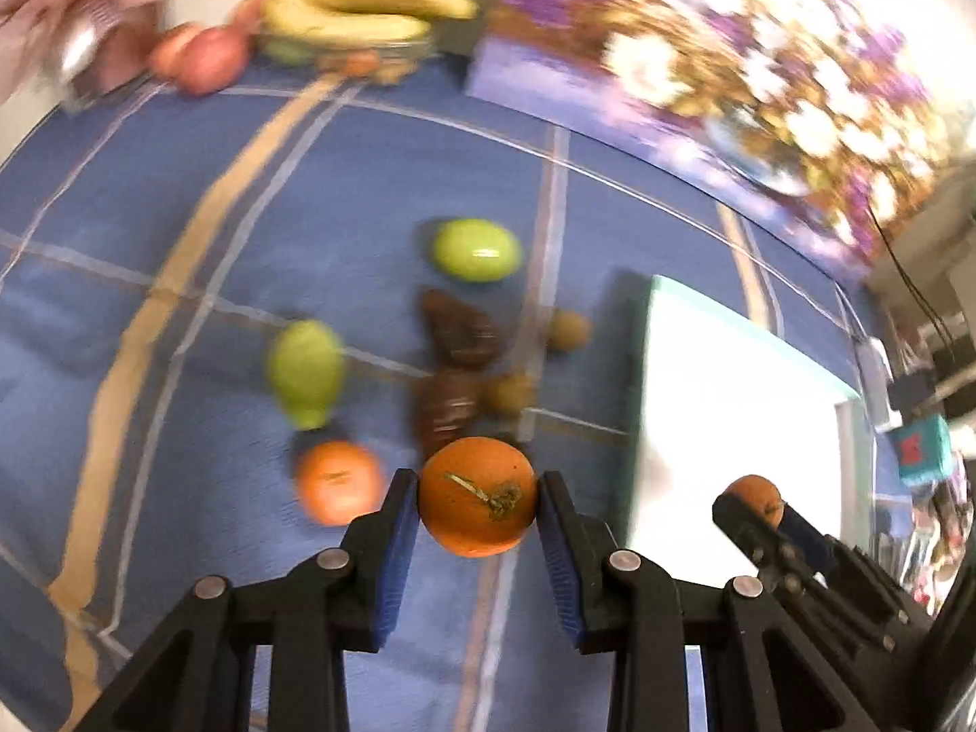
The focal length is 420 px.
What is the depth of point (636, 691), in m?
0.043
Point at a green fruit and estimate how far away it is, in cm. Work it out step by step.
Location: (472, 249)
Edges: (477, 218), (477, 282)
Apparent size = 282 - 218 = 64 px
True size ≈ 3.8 cm
Distance from the camera = focal length * true size / apparent size = 420 * 3.8 / 64 = 24.9 cm
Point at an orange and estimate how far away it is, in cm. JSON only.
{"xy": [479, 488], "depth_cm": 10.8}
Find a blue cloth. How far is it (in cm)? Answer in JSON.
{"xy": [479, 678], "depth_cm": 16.6}
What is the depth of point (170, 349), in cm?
19.1
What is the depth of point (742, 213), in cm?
38.0
